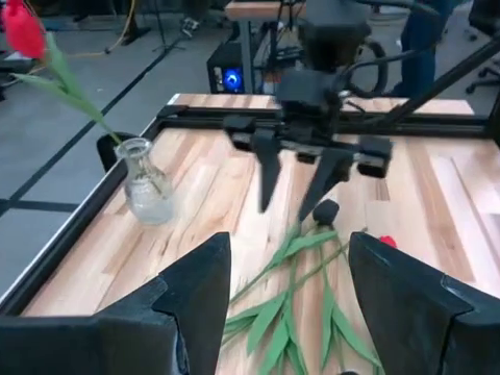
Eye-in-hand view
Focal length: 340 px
Input: Image-space vertical direction needed to move the broad green leaf at pixel column 264, row 319 onto the flower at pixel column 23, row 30: up or down?
Output: up
Input: Measured against the broad green leaf at pixel column 264, row 319, does the long leaf at pixel column 354, row 342 sit left or right in the frame?
Output: right
Input: Direction in the image for moving the long leaf at pixel column 354, row 342 to the flower? Answer up or down.
Output: up
Input: To place the long leaf at pixel column 354, row 342 at the flower, which direction across the image would it travel, left or right?
Output: left
